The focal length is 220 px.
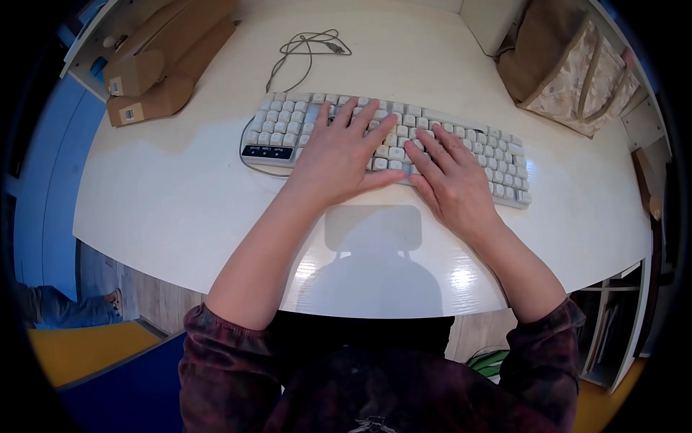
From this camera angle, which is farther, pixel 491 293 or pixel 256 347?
pixel 491 293

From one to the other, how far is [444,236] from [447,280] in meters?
0.06

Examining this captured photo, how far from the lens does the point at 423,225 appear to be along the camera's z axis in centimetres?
26.7

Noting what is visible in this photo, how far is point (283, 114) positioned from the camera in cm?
28.4

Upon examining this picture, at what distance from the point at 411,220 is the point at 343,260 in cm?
9.9

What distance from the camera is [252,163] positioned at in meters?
0.27

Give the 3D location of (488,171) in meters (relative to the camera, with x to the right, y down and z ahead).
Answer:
(0.205, -0.057, 0.256)

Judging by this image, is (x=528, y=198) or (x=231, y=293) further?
(x=528, y=198)

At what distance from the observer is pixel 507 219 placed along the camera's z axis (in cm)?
27.0

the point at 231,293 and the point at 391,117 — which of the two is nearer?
the point at 231,293

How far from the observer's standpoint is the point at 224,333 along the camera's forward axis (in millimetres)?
185

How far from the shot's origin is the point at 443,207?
0.23 m

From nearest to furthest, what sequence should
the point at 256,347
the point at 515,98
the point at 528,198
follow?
1. the point at 256,347
2. the point at 528,198
3. the point at 515,98

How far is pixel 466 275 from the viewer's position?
9.81 inches

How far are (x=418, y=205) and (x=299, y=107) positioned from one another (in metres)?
0.21

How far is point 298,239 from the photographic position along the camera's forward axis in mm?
234

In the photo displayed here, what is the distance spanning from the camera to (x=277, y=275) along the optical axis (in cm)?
22.8

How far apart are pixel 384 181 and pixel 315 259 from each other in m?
0.12

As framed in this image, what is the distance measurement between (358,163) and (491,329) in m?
1.20

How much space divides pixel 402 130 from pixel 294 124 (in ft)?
0.48

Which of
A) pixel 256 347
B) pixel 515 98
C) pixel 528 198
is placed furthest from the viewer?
pixel 515 98

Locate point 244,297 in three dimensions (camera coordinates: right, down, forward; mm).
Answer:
(-103, 90, 207)

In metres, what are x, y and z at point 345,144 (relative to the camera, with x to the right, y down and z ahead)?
(0.005, -0.075, 0.236)
